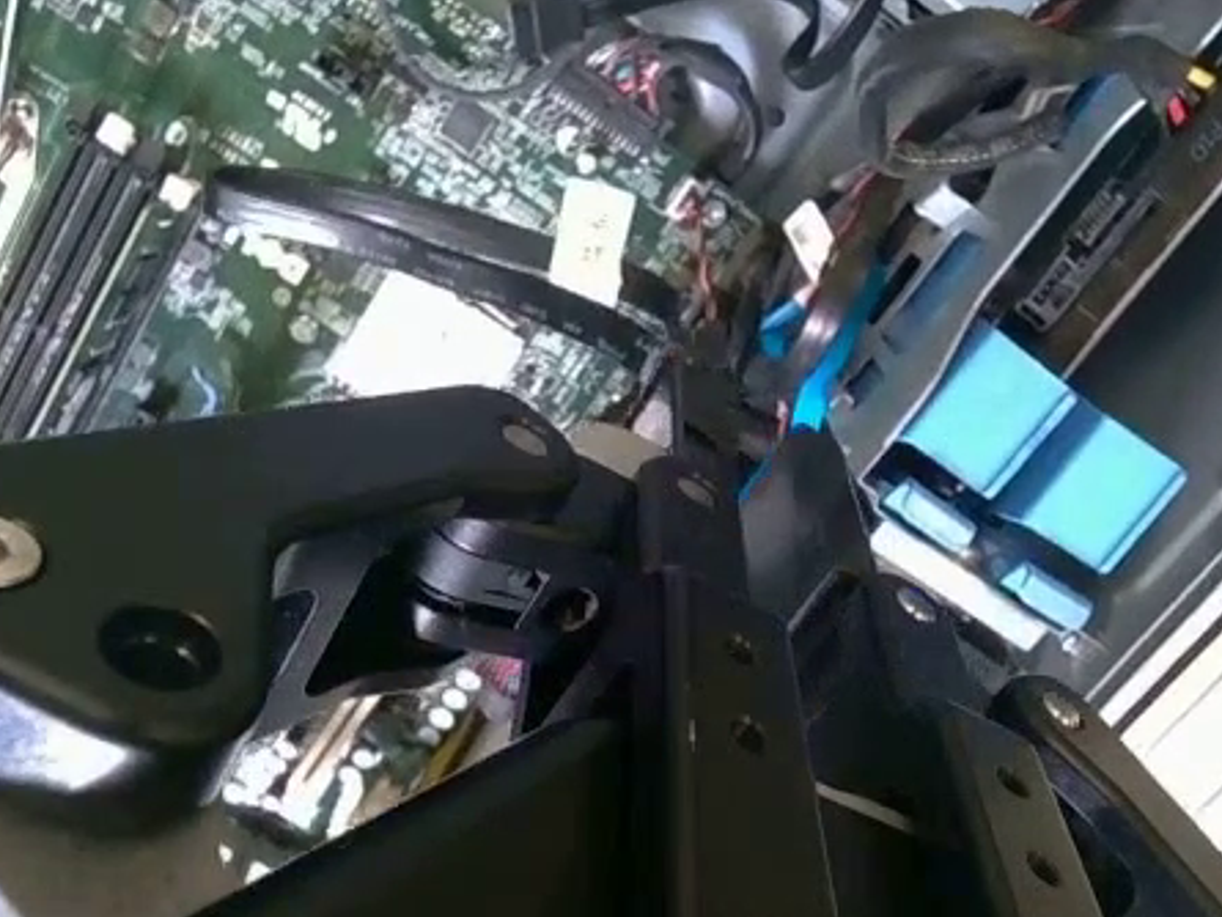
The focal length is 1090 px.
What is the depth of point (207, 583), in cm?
7.3
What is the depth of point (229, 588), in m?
0.074
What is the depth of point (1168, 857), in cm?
9.8
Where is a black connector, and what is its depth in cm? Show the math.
Pixel: (550, 20)
Opposite edges: (512, 28), (589, 28)
Size in pixels = 589 - 512 = 77 px
Physical size ≈ 2.0 cm
Distance from the camera = focal length * physical size / size in pixels = 1090 * 2.0 / 77 = 28.3 cm
